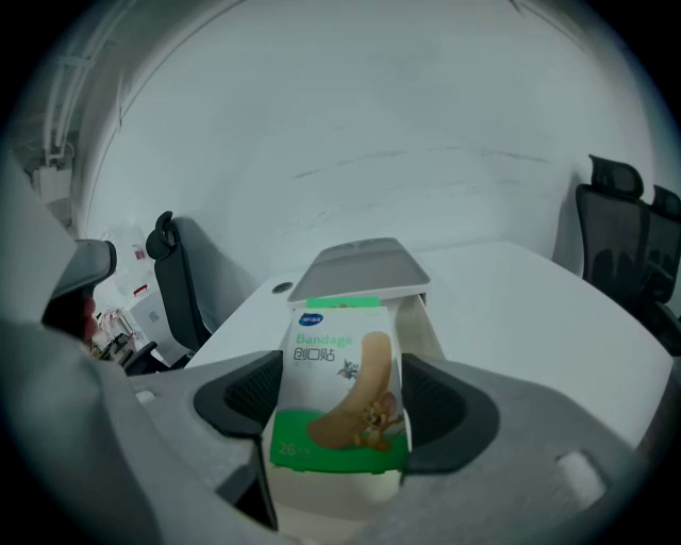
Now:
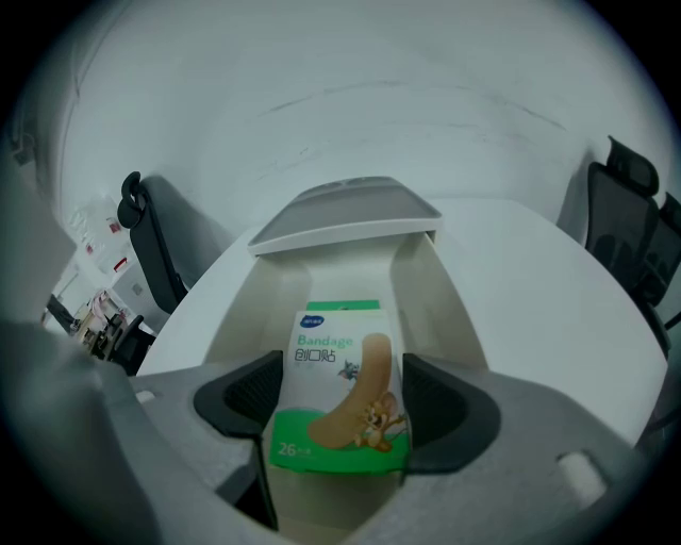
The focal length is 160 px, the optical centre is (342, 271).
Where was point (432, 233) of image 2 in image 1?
[424, 295]
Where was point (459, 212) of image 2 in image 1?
[455, 262]
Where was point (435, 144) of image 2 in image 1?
[432, 203]
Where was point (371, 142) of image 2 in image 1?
[378, 206]
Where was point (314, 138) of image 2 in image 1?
[330, 204]
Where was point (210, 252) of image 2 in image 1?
[231, 293]
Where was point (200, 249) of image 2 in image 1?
[221, 289]
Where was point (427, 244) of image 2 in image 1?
[420, 304]
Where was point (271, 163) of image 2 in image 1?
[294, 222]
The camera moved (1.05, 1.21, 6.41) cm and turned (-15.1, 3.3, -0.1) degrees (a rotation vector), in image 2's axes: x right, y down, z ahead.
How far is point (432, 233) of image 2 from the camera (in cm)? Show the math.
In image 1: (424, 295)
Lens distortion: too large to triangulate
Depth by eye ≈ 13.1 cm
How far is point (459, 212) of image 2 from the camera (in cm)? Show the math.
In image 1: (455, 262)
Lens distortion: too large to triangulate
Depth by eye ≈ 31.7 cm
